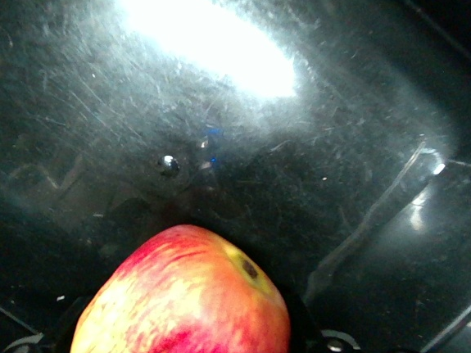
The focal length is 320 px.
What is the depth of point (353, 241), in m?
0.14
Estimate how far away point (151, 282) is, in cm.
10.2
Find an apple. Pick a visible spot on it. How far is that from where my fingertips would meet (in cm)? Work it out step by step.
Where the fingertips would meet: at (191, 302), depth: about 16.4 cm
Apple: at (184, 310), depth: about 9.6 cm
Forward = object depth - fingertip depth = 9.6 - 16.4 = -6.8 cm
Right of the fingertips: about 0.2 cm
Down from the fingertips: about -2.3 cm
Distance = sqrt(forward^2 + right^2 + down^2) = sqrt((-6.8)^2 + 0.2^2 + (-2.3)^2) = 7.2 cm
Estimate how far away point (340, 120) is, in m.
0.13
